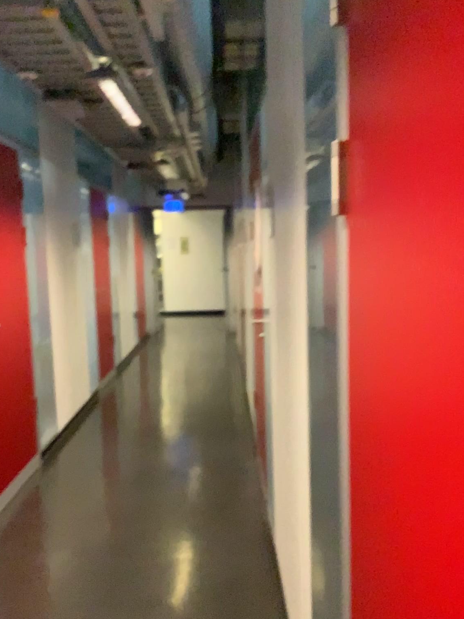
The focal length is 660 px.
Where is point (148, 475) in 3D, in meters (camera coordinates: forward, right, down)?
(4.28, -0.54, 1.08)

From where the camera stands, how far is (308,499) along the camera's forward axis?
69.2 inches

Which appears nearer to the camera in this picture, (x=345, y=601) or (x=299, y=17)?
(x=345, y=601)

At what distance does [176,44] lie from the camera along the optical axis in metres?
3.36

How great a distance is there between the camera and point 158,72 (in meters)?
3.73

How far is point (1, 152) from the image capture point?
389cm

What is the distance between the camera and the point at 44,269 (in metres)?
4.63

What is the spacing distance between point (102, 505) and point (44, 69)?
2.36 m

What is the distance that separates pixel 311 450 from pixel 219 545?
1665 mm

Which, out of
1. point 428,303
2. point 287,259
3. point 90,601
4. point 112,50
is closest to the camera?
point 428,303

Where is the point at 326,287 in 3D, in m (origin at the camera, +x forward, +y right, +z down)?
(1.53, 0.22, -0.05)

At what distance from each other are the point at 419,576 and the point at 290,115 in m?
1.60

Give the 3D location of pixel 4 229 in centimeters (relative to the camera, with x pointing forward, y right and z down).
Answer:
(389, -134, -47)

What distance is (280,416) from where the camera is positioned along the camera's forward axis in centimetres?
248

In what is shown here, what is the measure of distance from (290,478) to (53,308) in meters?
2.91

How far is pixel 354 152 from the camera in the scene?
0.90m

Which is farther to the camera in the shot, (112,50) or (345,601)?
(112,50)

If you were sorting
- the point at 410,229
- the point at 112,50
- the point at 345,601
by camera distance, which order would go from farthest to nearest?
the point at 112,50
the point at 345,601
the point at 410,229

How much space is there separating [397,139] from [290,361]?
148 centimetres

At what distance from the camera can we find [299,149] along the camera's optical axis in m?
2.09

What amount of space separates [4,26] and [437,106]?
2333 mm

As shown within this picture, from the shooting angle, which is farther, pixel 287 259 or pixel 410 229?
pixel 287 259

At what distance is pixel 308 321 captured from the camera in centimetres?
169
